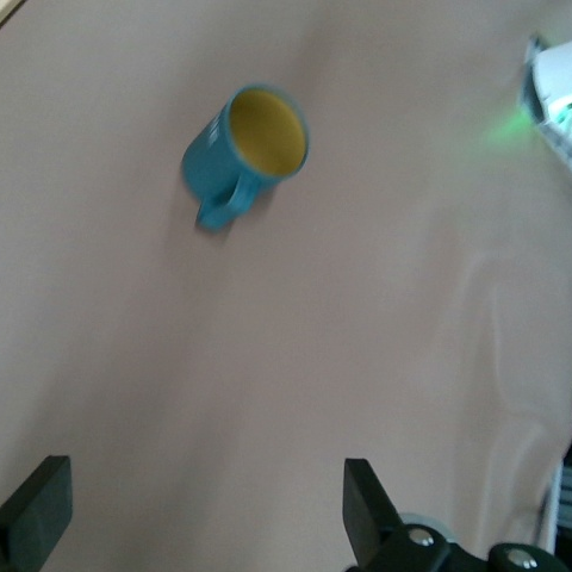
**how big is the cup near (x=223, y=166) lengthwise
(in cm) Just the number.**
12

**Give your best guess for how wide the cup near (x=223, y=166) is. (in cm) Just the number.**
7

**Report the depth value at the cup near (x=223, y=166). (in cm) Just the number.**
37

